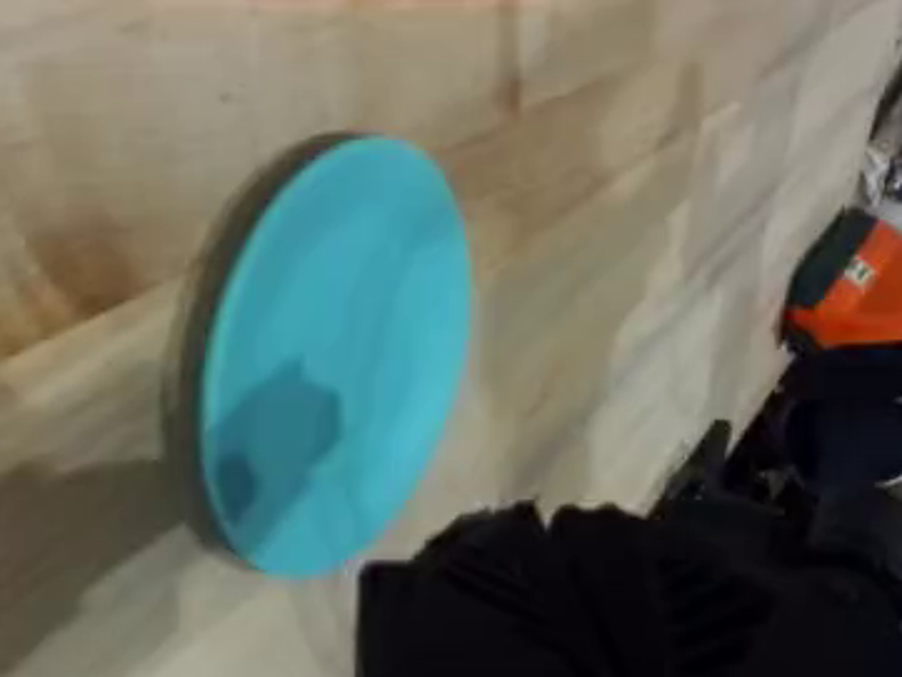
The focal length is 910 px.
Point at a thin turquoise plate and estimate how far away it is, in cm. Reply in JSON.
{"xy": [336, 345], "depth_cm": 23.2}
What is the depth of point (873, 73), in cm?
79.9
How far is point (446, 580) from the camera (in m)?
0.163
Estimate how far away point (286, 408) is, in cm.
22.2
